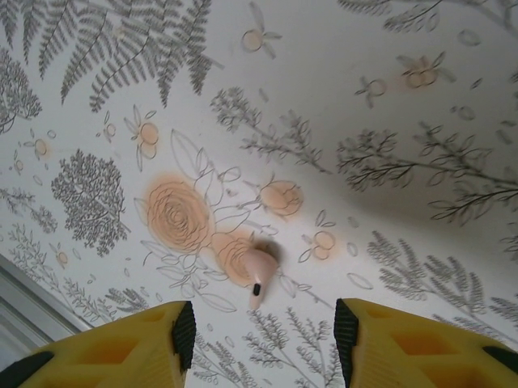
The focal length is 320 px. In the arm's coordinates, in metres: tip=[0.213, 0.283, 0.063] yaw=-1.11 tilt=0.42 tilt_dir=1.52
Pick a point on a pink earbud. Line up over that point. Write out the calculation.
Pink earbud: at (259, 271)
Spot straight below the gripper: (306, 248)
Error right in the picture ≈ -0.018 m
Error up in the picture ≈ -0.009 m
Picture right, in the arm's axes = (cos(yaw), sin(yaw)) = (cos(-1.11), sin(-1.11)) = (0.445, -0.896)
Picture up, in the arm's axes = (-sin(yaw), cos(yaw)) = (0.896, 0.445)
Move = error right × picture right + error up × picture up = -0.018 × (0.445, -0.896) + (-0.009) × (0.896, 0.445) = (-0.016, 0.012) m
Target = tip + move = (0.213, 0.283) + (-0.016, 0.012) = (0.197, 0.295) m
Distance to move = √((-0.016)² + 0.012²) = 0.02000 m
Lined up to begin with (within 0.02 m)? 0.02000 ≥ 0.02, so no
